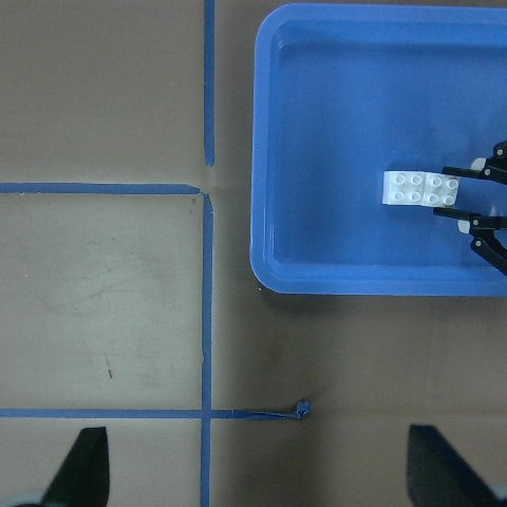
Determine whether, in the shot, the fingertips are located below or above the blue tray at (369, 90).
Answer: below
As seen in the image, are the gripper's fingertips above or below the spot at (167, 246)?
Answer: below
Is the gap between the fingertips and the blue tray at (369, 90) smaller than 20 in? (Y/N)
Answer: Y
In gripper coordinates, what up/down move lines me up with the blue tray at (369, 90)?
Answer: 7.3 in up
